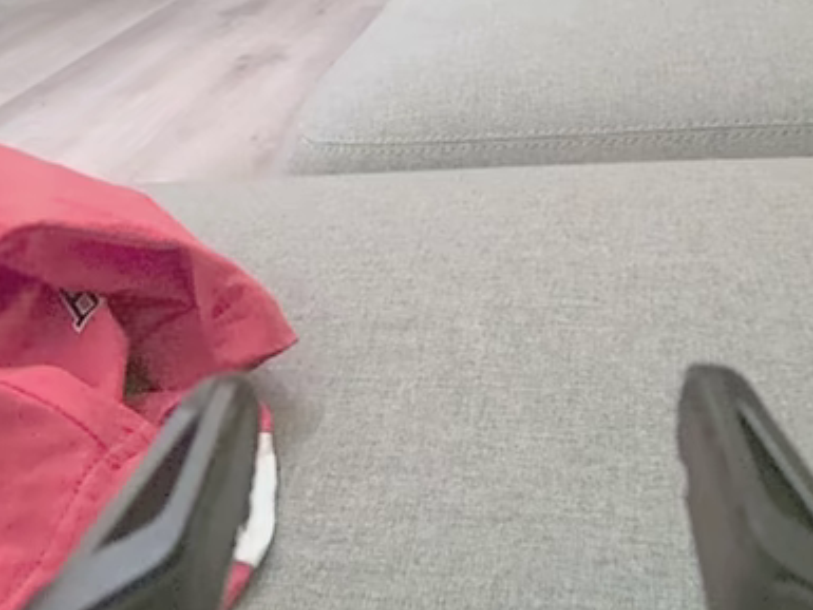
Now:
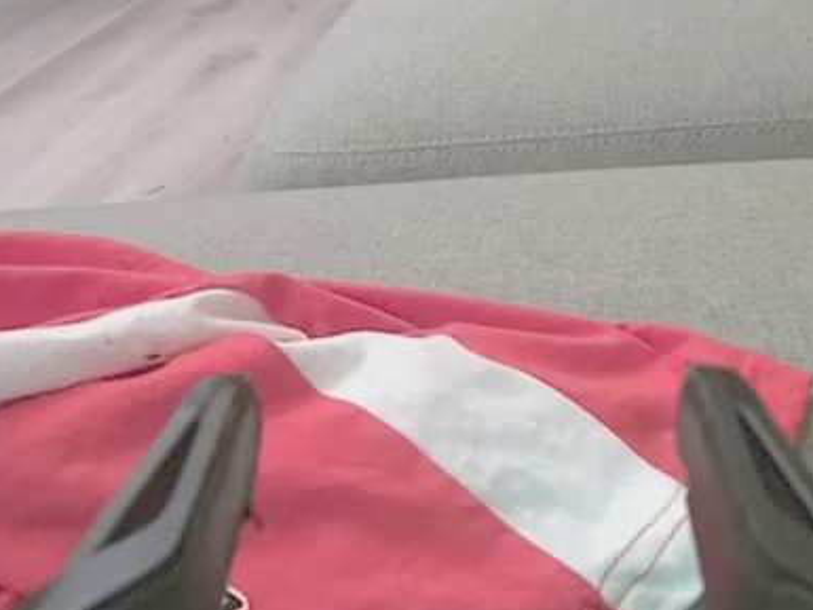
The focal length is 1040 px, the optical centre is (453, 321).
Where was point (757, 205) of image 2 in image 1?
[783, 195]
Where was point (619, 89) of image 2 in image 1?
[649, 90]
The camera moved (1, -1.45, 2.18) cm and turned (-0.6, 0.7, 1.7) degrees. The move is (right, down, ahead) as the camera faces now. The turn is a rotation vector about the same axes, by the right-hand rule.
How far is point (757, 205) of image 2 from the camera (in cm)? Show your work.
Same point in image 1: (783, 195)
Lens distortion: small
Corrected for the turn = (783, 195) rotated by (0.6, -0.7, -1.7) degrees = (765, 175)
Parallax in y = 175 - 205 = -30 px
Pixels from centre = 175 - 321 = -146 px
Depth = (focal length · move down - pixels from centre · move ahead) / parallax = (1040 · (-1.45) - (-146) · 2.18) / (-30) = (-1508 - (-318.28)) / (-30) = -1189.72 / (-30) = 39.7 cm
